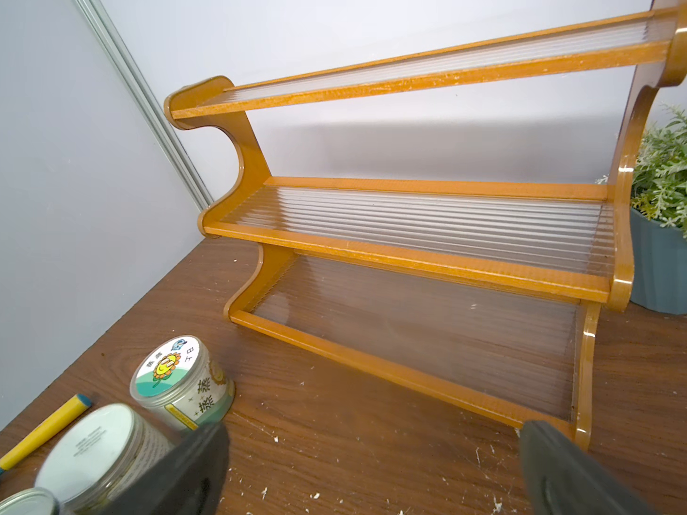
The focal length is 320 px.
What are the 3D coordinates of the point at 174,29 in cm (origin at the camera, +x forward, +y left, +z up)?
(61.5, 31.6, 40.0)

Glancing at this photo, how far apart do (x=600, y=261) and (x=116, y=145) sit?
861mm

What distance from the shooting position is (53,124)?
61.3 centimetres

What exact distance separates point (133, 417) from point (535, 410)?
39.7 centimetres

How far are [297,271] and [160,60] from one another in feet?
1.642

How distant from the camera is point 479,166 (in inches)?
20.64

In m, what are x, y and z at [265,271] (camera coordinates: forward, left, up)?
(0.570, 0.135, -0.023)

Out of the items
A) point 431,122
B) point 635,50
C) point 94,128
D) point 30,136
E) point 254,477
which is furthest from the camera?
point 94,128

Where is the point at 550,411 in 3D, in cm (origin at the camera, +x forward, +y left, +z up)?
(30.2, -20.7, -14.4)

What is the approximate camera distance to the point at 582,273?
0.754ft

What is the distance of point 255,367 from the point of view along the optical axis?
46.2cm

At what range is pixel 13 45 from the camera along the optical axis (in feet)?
1.852

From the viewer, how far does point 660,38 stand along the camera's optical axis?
0.158 metres

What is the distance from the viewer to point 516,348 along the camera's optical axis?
362 millimetres

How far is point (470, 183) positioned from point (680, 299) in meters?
0.256

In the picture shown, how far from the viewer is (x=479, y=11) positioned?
0.410m

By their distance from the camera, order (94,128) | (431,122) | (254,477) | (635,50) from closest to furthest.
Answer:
(635,50) < (254,477) < (431,122) < (94,128)

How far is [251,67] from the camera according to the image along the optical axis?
1.945ft

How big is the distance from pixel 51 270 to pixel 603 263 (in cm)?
82.8

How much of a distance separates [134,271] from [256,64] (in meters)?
0.503

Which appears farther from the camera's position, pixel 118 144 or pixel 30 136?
pixel 118 144

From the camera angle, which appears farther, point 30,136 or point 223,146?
point 223,146

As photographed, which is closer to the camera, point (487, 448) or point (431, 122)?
point (487, 448)
